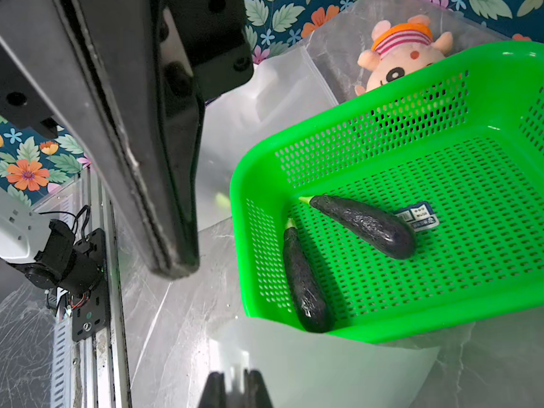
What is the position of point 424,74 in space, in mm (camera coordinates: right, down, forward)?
(180, -146, 425)

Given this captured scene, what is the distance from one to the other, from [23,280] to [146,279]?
0.331 m

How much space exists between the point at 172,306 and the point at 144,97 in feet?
1.485

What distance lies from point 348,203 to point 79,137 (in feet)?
1.295

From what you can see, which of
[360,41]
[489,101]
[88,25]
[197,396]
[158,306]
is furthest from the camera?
[360,41]

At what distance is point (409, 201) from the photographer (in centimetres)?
45.1

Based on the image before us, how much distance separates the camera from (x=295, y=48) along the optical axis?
0.671 metres

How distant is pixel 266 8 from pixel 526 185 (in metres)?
0.571

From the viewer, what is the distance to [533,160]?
1.389 ft

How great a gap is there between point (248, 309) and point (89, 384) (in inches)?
12.37

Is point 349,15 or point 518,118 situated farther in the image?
point 349,15

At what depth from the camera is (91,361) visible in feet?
1.538

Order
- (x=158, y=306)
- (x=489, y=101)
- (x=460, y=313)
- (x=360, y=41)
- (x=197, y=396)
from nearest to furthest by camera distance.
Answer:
(x=460, y=313), (x=197, y=396), (x=489, y=101), (x=158, y=306), (x=360, y=41)

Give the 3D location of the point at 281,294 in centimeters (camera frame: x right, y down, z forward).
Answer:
(0.9, 10.4, 40.4)

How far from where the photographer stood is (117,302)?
515 millimetres

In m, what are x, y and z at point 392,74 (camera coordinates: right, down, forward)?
(0.154, -0.159, 0.456)

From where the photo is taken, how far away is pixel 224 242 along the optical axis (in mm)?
512

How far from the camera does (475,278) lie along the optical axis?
384 millimetres

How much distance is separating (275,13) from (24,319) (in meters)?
0.790

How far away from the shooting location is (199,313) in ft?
1.507

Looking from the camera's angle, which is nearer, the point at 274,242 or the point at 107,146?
the point at 107,146

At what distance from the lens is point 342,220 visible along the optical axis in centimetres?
44.1

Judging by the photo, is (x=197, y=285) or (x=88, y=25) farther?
(x=197, y=285)
